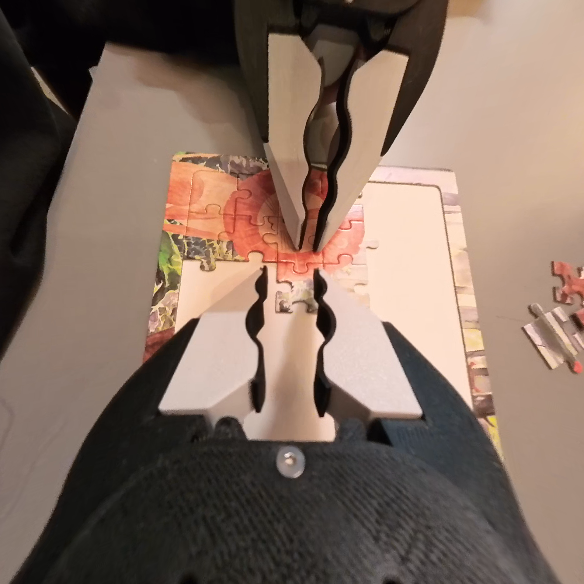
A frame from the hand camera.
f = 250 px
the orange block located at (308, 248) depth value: 17.1 cm
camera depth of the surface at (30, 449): 13.3 cm
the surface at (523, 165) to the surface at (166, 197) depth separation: 2.8 cm
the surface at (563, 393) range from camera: 16.0 cm
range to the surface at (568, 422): 15.5 cm
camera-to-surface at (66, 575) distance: 3.7 cm
